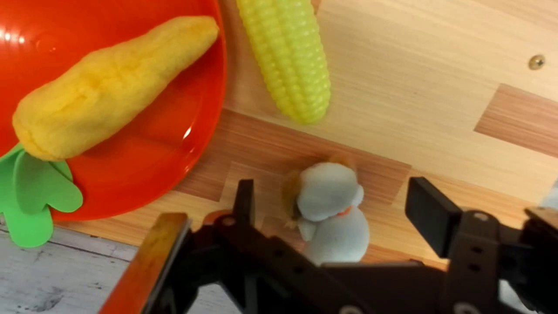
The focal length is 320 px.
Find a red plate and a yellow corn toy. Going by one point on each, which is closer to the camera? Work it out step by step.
Red plate: at (175, 157), depth ≈ 18.7 cm
Yellow corn toy: at (292, 65), depth ≈ 14.9 cm
Depths: 14.9 < 18.7
Answer: yellow corn toy
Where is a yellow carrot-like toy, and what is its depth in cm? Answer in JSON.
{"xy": [104, 90], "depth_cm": 14.4}
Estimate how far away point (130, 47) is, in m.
0.145
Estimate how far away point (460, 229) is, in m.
0.109
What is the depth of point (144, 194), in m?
0.191
